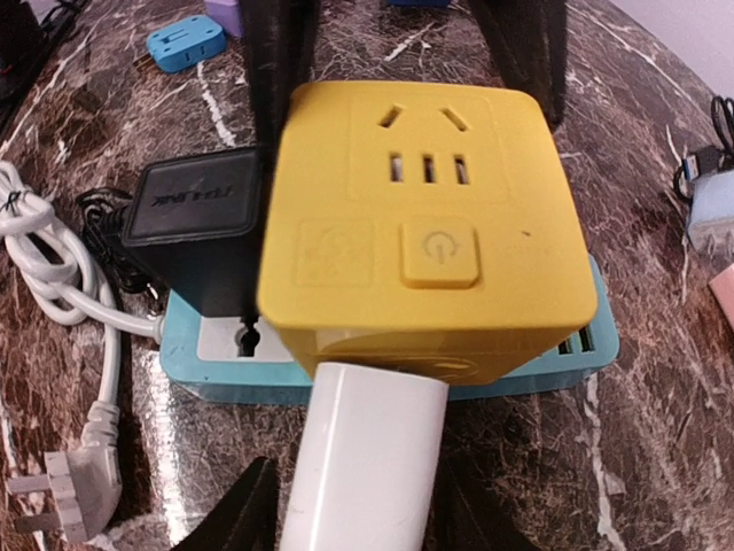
Turn the photo upside down with a half-turn. Is the teal power strip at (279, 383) then to the left or right of the white plug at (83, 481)?
=> Left
Would you need to subtract from the white plug's x-coordinate to reach the centre's x?
=> No
If a grayscale depth render shows close things white and distant things black, which would be blacker, the yellow cube adapter or the teal power strip?
=> The teal power strip
To stop the teal power strip from being pushed sideways into the yellow cube adapter, which side of the teal power strip should a stopper go on, left or right, as the camera sees it?
=> Right
